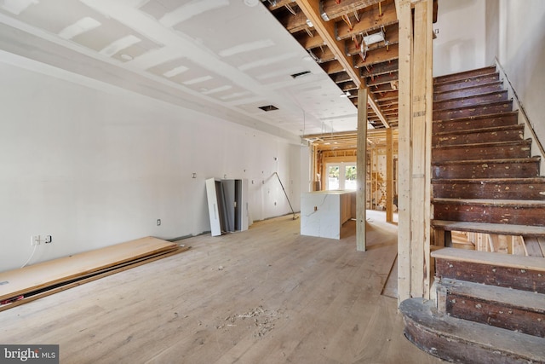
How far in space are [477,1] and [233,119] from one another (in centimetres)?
618

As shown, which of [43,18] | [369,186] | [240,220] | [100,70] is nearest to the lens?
[43,18]

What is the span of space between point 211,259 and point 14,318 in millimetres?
2054

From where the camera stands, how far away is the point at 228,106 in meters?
5.48

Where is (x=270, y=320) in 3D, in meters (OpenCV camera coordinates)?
(-0.02, 1.19, 2.00)

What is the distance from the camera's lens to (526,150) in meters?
2.37

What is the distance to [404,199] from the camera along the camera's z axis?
1980mm

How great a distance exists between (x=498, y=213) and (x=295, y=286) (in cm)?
201

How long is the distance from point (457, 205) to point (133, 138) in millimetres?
4726

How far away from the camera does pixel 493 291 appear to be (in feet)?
5.09

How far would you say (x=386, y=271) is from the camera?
312 centimetres

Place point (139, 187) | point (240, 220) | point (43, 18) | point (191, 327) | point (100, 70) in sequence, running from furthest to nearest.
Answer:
1. point (240, 220)
2. point (139, 187)
3. point (100, 70)
4. point (43, 18)
5. point (191, 327)

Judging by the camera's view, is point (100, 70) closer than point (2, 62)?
No

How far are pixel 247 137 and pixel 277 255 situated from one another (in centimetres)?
393

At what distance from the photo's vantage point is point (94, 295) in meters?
2.47

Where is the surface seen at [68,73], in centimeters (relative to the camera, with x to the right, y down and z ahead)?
(-276, -146, 315)

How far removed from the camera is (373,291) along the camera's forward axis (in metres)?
2.55

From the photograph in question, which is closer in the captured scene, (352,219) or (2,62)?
(2,62)

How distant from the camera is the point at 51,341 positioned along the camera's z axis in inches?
68.7

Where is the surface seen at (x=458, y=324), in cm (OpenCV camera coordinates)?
(122, 94, 153)

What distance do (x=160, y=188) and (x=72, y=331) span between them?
296 centimetres

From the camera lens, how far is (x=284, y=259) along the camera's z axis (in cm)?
361
